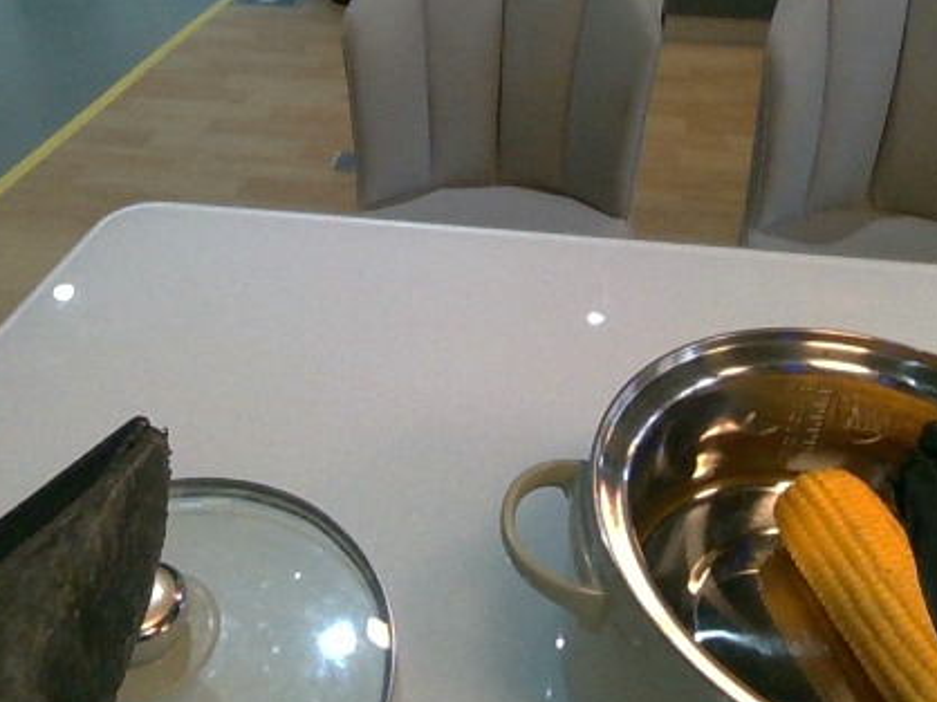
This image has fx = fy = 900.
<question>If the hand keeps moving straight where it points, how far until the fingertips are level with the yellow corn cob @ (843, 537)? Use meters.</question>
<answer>Approximately 0.219 m</answer>
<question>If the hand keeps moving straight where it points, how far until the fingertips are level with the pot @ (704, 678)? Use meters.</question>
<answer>Approximately 0.111 m</answer>
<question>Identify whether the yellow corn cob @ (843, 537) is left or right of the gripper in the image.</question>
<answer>Right</answer>
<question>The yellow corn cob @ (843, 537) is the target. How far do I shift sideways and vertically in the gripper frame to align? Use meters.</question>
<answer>0.179 m to the right / 0.252 m down</answer>
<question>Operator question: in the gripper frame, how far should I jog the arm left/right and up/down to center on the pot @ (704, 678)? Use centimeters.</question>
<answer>7.8 cm to the right / 20.1 cm down</answer>
